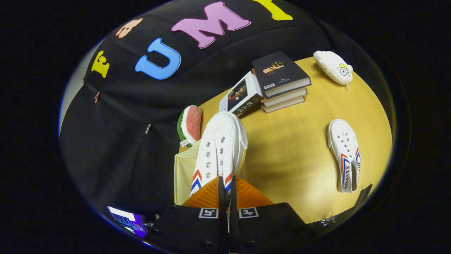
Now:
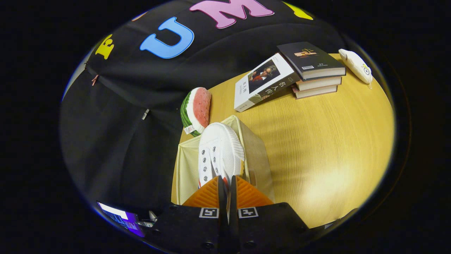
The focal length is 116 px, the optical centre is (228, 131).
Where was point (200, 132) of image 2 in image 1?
[193, 143]
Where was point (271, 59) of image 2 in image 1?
[244, 78]
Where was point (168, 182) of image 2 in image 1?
[172, 187]
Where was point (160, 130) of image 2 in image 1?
[162, 142]
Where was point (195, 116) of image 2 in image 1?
[188, 132]
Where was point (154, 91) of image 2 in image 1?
[153, 108]
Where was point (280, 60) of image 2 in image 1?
[251, 79]
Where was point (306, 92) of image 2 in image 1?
[273, 107]
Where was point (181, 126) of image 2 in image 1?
[179, 140]
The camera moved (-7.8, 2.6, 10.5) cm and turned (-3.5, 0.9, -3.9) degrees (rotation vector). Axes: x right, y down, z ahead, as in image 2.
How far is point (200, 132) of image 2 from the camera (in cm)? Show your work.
Same point in image 1: (193, 143)
Lens distortion: small
Corrected for the turn = (193, 143) rotated by (3.5, -0.9, 3.9) degrees = (191, 133)
Disparity in x = 191 - 200 = -9 px, too small to triangulate
Depth by eye ≈ 47.8 cm
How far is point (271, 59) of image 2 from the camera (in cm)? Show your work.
Same point in image 1: (244, 78)
Lens distortion: too large to triangulate
Depth by eye ≈ 33.1 cm
